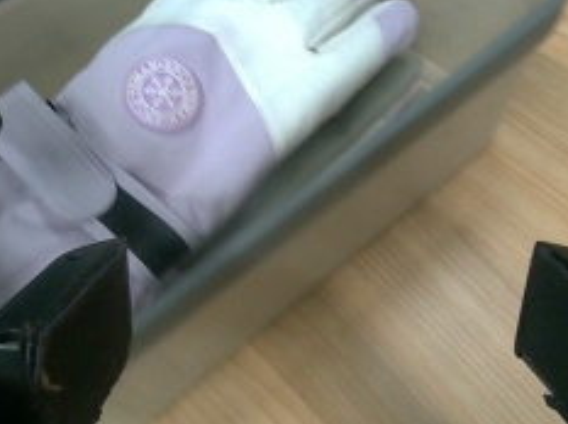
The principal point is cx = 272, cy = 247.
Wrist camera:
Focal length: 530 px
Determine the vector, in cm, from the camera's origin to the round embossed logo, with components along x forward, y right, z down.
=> (20.4, -4.1, -6.1)
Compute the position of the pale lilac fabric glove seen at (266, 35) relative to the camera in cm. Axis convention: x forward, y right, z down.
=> (21.4, -0.2, -8.6)
